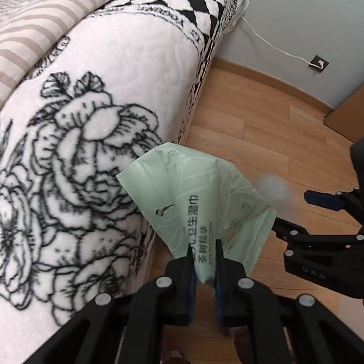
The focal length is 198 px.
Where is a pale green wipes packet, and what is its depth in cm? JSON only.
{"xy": [204, 209], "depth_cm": 11.0}
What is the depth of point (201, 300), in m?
0.68
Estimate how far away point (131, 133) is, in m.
0.12
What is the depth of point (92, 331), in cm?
4.5
